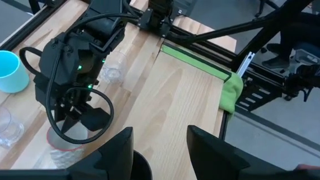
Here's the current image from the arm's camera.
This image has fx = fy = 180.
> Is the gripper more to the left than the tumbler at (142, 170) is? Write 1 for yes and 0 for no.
0
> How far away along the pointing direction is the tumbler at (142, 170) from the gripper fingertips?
Depth-wise, along the approach, the tumbler at (142, 170) lies in front of the fingers by 10.3 cm.
